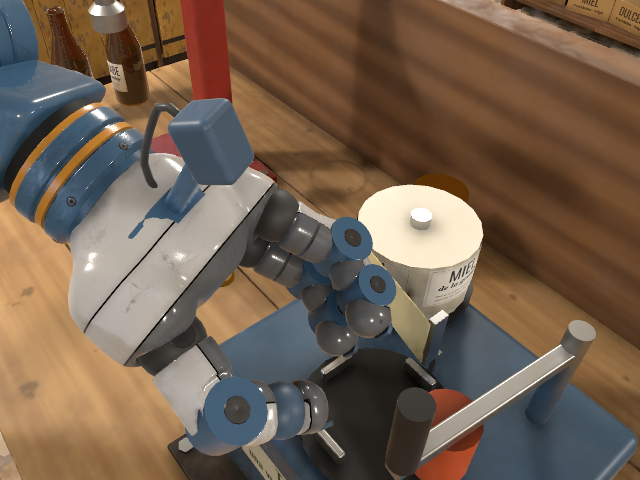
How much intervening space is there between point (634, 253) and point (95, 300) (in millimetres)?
575

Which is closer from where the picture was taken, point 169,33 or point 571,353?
point 571,353

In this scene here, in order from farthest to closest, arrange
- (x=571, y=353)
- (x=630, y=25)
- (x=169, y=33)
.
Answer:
1. (x=630, y=25)
2. (x=169, y=33)
3. (x=571, y=353)

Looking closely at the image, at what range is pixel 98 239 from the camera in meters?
0.229

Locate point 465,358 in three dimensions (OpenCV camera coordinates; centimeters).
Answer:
(11.4, 9.3, 45.8)

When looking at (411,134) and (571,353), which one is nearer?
(571,353)

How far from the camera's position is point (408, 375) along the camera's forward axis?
0.431m

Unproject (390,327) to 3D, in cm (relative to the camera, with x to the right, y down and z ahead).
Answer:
(3.3, 4.1, 27.2)

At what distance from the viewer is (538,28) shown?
0.624 m

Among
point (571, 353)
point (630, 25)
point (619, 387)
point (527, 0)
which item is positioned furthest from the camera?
point (527, 0)

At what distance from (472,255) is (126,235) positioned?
281 millimetres

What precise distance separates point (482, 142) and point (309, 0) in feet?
1.141

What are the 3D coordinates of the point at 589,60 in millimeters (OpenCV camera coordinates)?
(264, -176, 572)

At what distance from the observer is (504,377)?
17.56 inches

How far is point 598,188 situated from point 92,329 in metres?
0.555

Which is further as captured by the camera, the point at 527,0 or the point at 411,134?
the point at 527,0

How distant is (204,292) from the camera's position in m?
0.243

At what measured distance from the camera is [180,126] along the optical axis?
0.188 meters

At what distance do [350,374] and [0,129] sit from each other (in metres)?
0.291

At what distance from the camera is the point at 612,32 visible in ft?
10.037

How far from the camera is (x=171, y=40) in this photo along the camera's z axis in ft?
9.081

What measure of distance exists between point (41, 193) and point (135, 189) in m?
0.037

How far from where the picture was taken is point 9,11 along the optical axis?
252 mm
